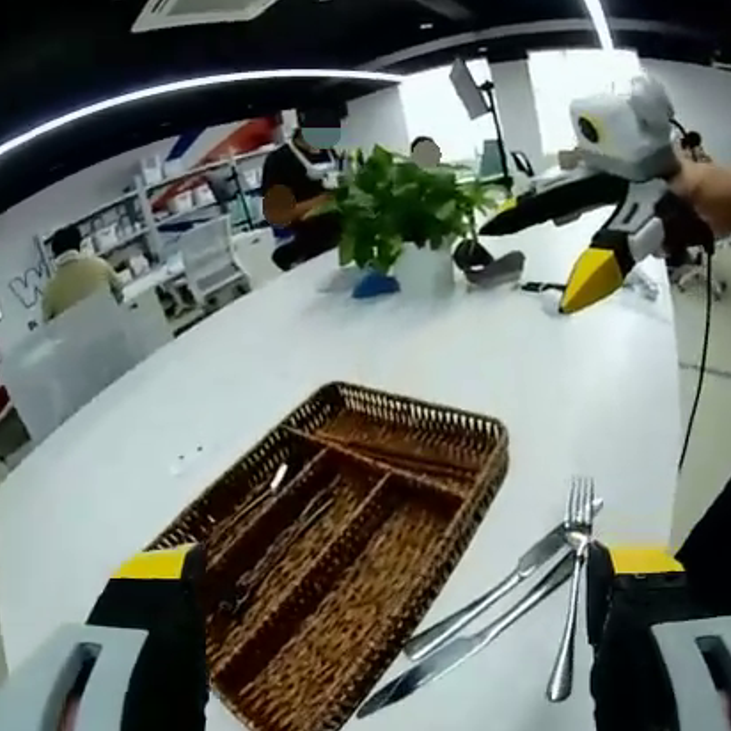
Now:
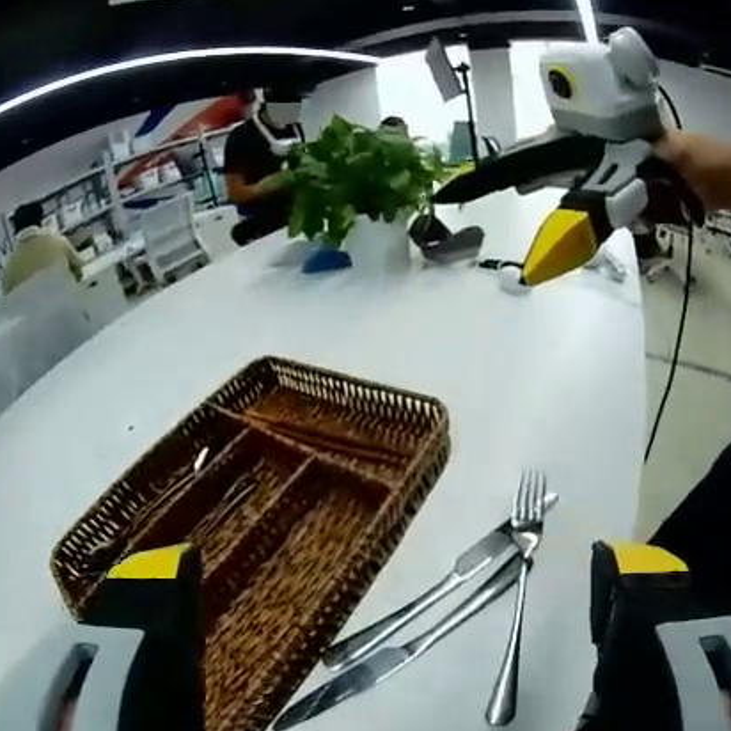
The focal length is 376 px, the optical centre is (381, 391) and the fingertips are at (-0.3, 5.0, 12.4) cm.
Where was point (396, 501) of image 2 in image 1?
[468, 509]
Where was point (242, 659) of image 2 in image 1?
[328, 654]
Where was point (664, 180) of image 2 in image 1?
[679, 213]
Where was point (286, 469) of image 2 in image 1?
[362, 484]
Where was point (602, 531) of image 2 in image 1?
[639, 533]
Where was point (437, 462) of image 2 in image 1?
[499, 474]
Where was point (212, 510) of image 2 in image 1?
[292, 523]
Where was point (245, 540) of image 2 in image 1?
[333, 548]
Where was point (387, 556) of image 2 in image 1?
[459, 557]
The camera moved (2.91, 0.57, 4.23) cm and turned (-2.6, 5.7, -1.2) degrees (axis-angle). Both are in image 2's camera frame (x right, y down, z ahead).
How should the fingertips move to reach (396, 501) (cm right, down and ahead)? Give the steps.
Match in image 1: (468, 509)
Lens distortion: too large to triangulate
Depth by eye ≈ 26.1 cm
Right of the camera ≈ 1.1 cm
Down from the camera ≈ 7.9 cm
From the fingertips = (right, down, depth) - fingertips = (1.1, 7.9, 26.1) - (-0.3, 5.0, 12.4) = (1.4, 2.9, 13.7) cm
Would closing now pinch that exact spot? no
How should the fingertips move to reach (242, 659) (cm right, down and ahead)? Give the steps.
Match in image 1: (328, 654)
Lens distortion: too large to triangulate
Depth by eye ≈ 20.8 cm
Right of the camera ≈ -10.2 cm
Down from the camera ≈ 19.6 cm
From the fingertips = (right, down, depth) - fingertips = (-10.2, 19.6, 20.8) - (-0.3, 5.0, 12.4) = (-9.9, 14.6, 8.4) cm
Would closing now pinch that exact spot? no
